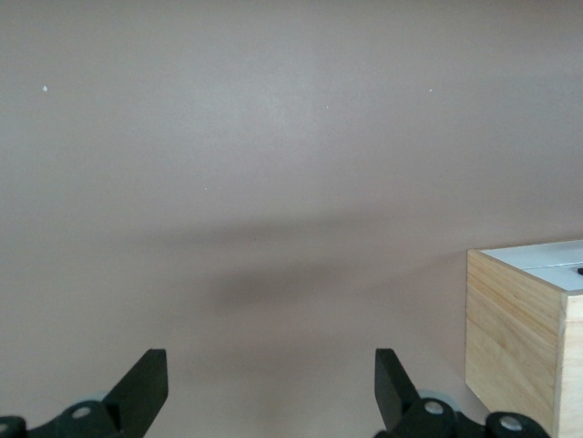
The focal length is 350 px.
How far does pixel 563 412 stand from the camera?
0.427 m

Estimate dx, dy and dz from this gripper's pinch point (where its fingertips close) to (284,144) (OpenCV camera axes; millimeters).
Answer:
(-4, -182, 375)

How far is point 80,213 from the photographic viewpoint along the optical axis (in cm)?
53.5

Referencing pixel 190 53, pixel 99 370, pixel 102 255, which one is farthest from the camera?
pixel 99 370

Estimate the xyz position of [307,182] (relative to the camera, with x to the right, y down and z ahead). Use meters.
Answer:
(0.020, -0.063, 0.554)

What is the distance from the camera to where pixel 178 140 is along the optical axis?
0.526 meters

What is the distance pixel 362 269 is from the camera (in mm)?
589

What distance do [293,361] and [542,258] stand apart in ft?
1.398

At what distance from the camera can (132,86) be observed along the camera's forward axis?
1.661 ft

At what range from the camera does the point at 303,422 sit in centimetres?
63.9

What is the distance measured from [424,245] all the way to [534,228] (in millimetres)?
195

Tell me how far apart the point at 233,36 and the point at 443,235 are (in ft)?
1.480

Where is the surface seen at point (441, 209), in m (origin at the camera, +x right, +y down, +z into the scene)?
(0.242, -0.022, 0.580)

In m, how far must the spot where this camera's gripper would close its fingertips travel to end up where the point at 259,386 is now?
0.508

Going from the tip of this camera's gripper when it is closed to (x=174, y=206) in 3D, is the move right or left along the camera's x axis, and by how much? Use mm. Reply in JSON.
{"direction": "left", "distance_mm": 175}

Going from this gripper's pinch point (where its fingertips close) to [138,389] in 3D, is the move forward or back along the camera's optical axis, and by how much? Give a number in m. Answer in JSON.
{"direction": "back", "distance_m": 0.041}

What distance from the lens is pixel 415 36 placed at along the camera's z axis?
52.3 centimetres

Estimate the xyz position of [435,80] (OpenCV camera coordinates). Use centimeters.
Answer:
(21.7, -21.8, 53.8)

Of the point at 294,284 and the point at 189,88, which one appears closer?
the point at 189,88

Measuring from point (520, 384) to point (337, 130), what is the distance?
448 millimetres

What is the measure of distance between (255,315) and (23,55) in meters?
0.508

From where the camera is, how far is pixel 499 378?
537 millimetres

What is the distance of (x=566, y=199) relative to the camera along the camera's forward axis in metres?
0.594

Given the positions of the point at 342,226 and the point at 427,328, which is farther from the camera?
the point at 427,328

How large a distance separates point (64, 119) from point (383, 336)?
61.0cm

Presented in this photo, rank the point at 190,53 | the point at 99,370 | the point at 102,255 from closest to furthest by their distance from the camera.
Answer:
the point at 190,53
the point at 102,255
the point at 99,370
